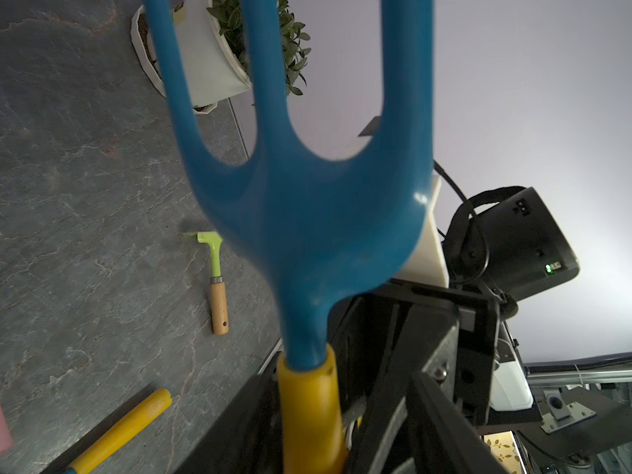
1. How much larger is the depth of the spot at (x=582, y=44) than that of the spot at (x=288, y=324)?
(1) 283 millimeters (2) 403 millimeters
2
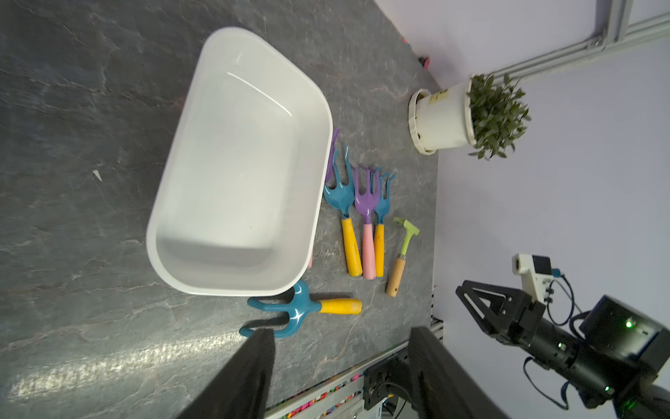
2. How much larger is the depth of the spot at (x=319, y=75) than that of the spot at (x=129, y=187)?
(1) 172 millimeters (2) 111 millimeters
1
